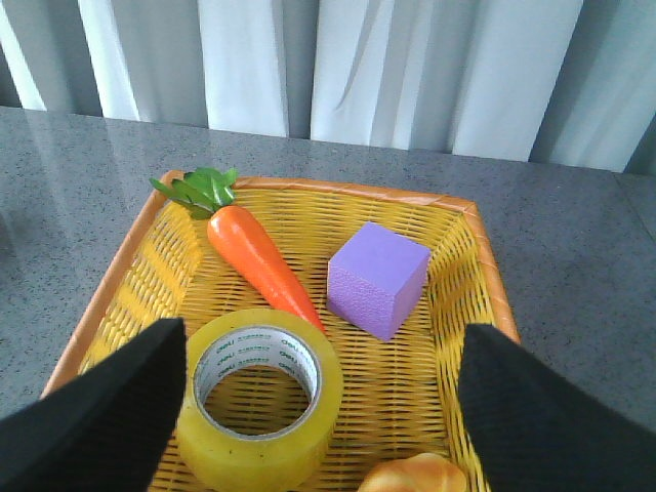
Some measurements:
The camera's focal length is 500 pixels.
Would you say the spot at (80, 294) sits under 9 inches away from the camera? (Y/N) Answer: N.
Would you say the spot at (602, 127) sits under 11 inches away from the camera? (Y/N) Answer: N.
Would you say the spot at (268, 216) sits under 9 inches away from the camera? (Y/N) Answer: N.
